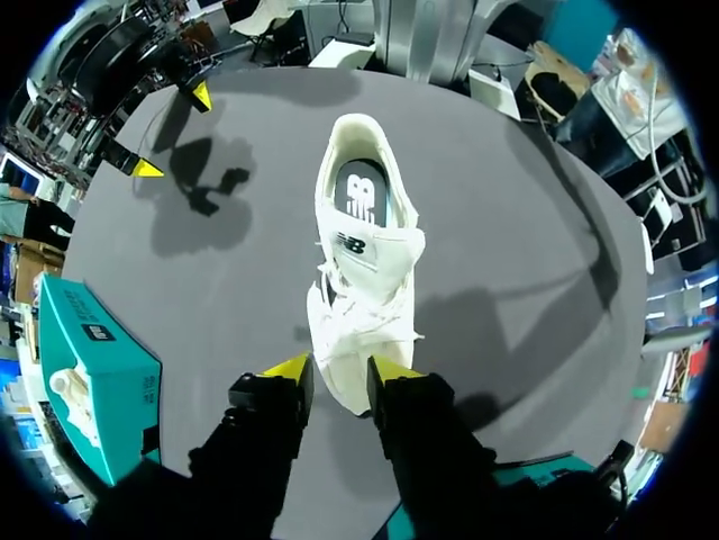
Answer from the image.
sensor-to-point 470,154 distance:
304 millimetres
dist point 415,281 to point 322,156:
211 millimetres
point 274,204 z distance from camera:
297 millimetres
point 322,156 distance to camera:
309 millimetres
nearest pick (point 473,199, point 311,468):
point 311,468
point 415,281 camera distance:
271 millimetres
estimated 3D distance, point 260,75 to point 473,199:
498 millimetres
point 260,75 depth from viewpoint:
363 millimetres
